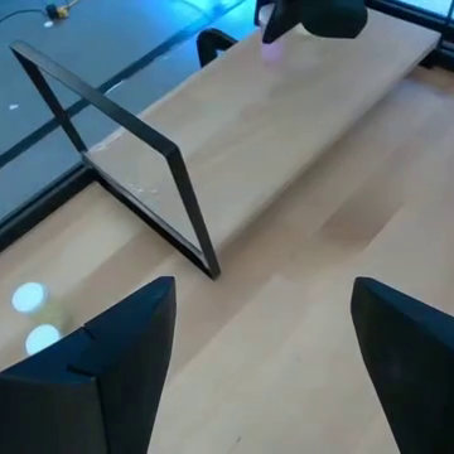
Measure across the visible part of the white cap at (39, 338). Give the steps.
Actual span ≈ 2.6 cm
Edge pixels: (26, 345), (57, 329)
Span in pixels = √((57 − 26)² + (345 − 329)²) = 35 px
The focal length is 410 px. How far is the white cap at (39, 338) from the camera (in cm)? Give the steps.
Distance = focal length × actual span / span in pixels = 410 × 2.6 / 35 = 30.5 cm
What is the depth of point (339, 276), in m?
0.384
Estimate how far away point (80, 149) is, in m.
0.444
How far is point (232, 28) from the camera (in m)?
2.135
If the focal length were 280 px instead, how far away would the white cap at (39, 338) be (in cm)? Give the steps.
Distance = focal length × actual span / span in pixels = 280 × 2.6 / 35 = 20.8 cm
